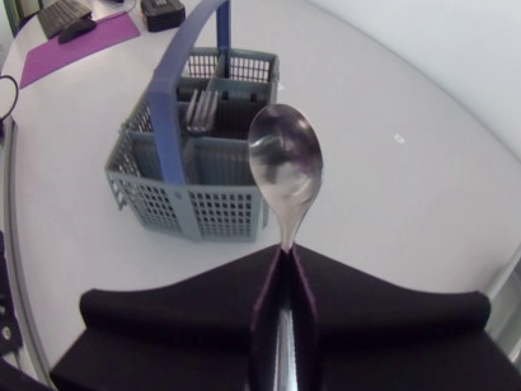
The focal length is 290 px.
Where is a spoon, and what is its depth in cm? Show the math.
Pixel: (285, 159)
Edge pixels: (258, 186), (322, 161)
Apparent size = √((322 - 258)² + (186 - 161)²) = 69 px
Actual size ≈ 2.3 cm
Distance = focal length × actual size / apparent size = 290 × 2.3 / 69 = 9.7 cm
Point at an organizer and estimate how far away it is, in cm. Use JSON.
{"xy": [178, 168], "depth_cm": 21.1}
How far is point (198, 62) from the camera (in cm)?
37.9
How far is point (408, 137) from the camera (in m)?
0.480
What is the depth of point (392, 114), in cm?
51.3
